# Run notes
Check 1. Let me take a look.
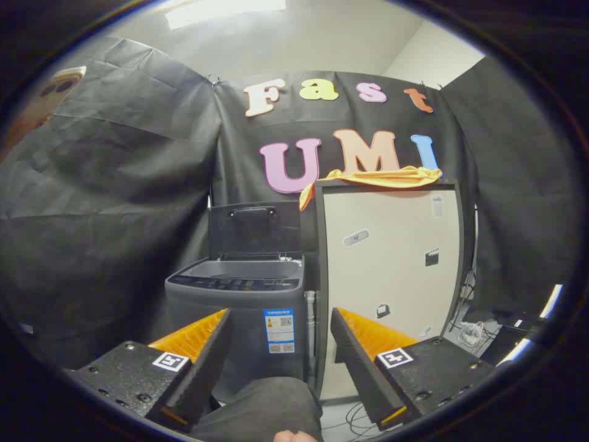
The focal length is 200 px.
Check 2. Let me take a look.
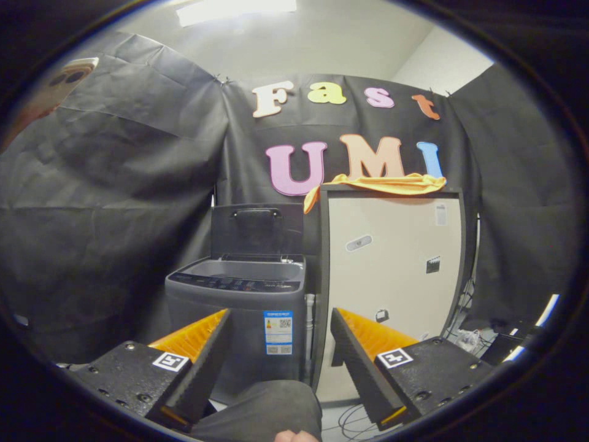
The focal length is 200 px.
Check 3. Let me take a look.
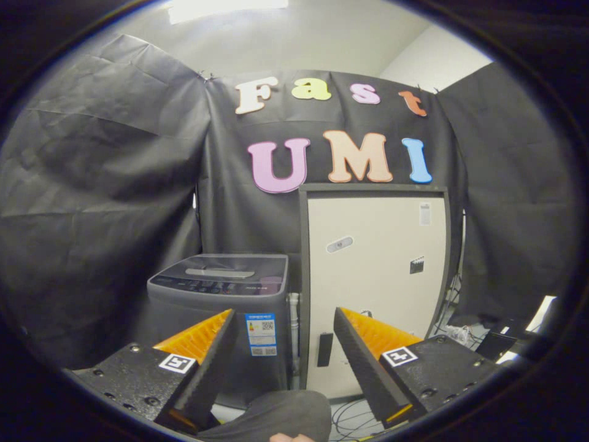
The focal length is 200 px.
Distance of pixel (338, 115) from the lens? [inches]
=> 29.8
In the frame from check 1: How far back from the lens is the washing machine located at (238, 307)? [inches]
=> 14.8
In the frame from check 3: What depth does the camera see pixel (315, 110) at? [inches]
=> 29.9
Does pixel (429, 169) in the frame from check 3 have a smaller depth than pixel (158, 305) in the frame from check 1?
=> no
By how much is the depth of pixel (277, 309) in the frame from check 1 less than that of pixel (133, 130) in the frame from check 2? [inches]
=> 3.4
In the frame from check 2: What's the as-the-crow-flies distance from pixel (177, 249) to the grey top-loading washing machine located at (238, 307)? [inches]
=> 18.5
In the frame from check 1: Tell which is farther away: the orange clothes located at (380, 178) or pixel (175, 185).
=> pixel (175, 185)
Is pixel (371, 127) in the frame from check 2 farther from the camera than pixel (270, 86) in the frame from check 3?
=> yes
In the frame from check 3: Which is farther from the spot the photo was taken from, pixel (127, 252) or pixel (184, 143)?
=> pixel (184, 143)
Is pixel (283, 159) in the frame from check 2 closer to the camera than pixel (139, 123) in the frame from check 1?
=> no
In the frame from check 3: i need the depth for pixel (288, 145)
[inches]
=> 29.7
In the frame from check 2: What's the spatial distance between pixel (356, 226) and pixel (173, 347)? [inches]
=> 15.0
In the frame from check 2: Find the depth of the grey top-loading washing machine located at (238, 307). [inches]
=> 14.9
